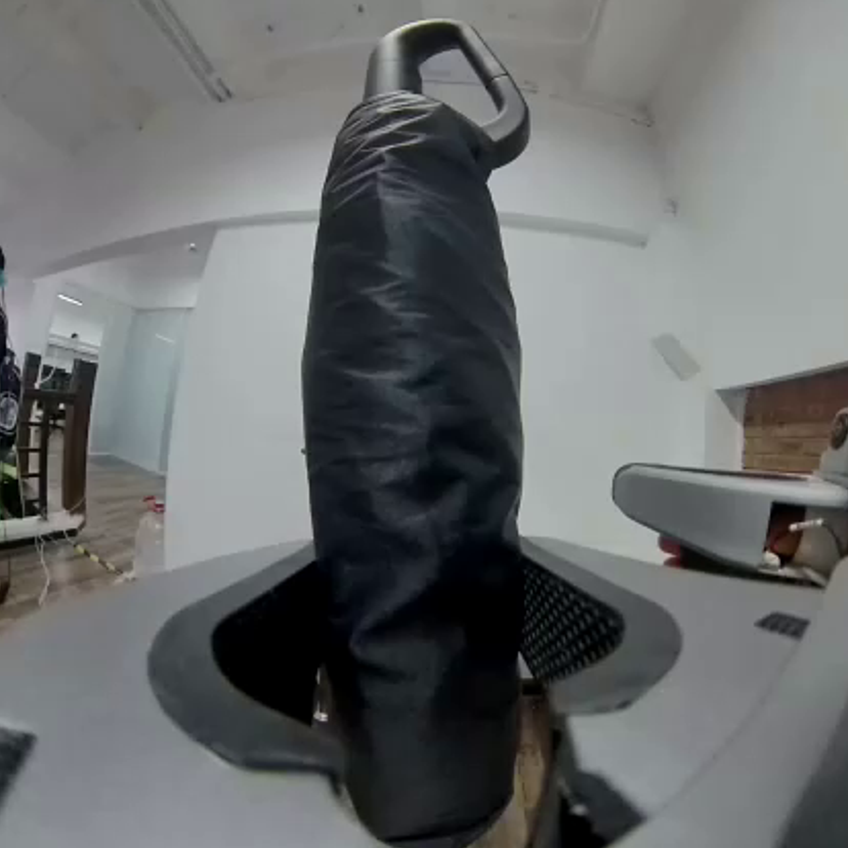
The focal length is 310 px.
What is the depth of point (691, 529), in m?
0.092
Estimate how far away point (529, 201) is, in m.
1.409
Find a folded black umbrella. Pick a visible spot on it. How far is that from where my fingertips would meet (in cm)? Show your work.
Where the fingertips would meet: pixel (439, 523), depth ~ 11.0 cm
Folded black umbrella: pixel (406, 470), depth ~ 7.4 cm
Forward = object depth - fingertip depth = 7.4 - 11.0 = -3.6 cm
Right of the fingertips ~ -1.1 cm
Down from the fingertips ~ -3.1 cm
Distance = sqrt(forward**2 + right**2 + down**2) = sqrt((-3.6)**2 + (-1.1)**2 + (-3.1)**2) = 4.9 cm
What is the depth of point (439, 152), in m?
0.089
